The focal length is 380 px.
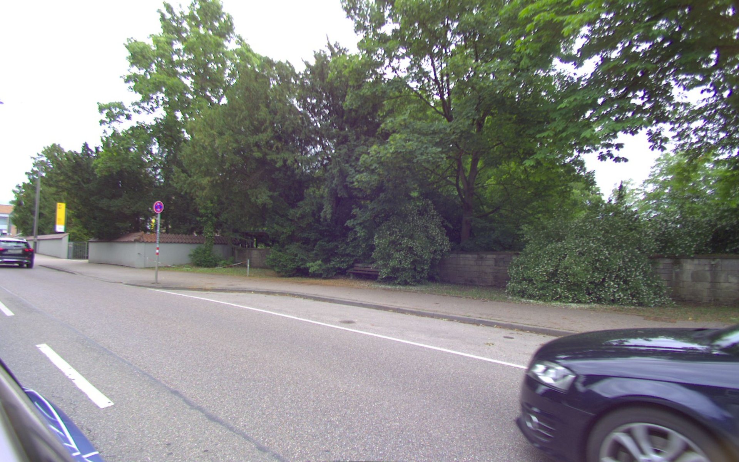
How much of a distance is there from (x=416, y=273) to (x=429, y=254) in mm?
977

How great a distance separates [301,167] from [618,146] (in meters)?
12.5

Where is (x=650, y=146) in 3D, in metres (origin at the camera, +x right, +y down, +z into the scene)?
(8.21, -2.30, 10.99)

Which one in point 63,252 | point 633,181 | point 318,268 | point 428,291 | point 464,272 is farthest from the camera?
point 633,181

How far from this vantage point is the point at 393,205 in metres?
12.2

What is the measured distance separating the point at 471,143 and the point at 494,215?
6074 millimetres

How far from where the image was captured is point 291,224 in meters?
17.6

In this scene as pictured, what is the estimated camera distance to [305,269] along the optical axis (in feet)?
56.8

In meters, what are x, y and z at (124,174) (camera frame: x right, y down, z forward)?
(-14.36, -3.24, 23.00)

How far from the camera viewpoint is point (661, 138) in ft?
35.2

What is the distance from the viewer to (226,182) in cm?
1688

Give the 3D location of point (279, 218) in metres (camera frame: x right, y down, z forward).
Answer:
(-3.80, -0.49, 17.27)

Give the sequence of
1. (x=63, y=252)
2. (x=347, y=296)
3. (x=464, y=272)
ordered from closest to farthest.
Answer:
(x=347, y=296) → (x=464, y=272) → (x=63, y=252)

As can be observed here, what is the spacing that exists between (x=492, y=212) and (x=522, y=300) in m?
7.09

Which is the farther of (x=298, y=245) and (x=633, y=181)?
(x=633, y=181)

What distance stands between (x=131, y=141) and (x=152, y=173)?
862cm

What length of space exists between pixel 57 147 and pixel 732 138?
65.4 metres

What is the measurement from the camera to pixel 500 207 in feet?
57.5

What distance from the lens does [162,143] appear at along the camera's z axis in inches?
922

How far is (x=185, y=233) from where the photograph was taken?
2558 centimetres

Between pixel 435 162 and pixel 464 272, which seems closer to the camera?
pixel 435 162

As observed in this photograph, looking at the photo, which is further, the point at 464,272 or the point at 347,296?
the point at 464,272

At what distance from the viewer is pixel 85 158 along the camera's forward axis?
2428 cm
